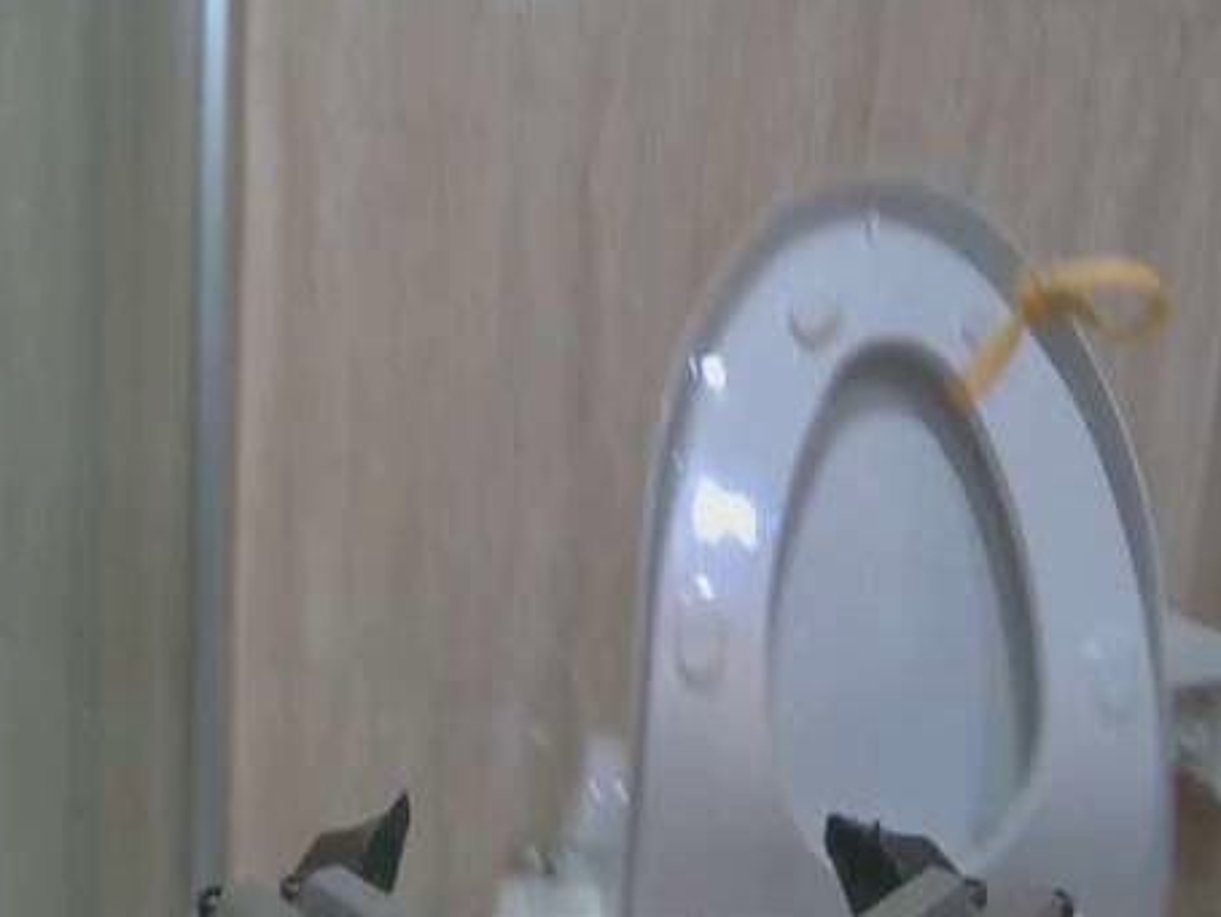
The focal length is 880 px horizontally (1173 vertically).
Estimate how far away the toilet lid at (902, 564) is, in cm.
64.5
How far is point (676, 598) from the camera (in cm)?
62.3
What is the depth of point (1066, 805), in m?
0.62
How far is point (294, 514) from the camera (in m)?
0.96
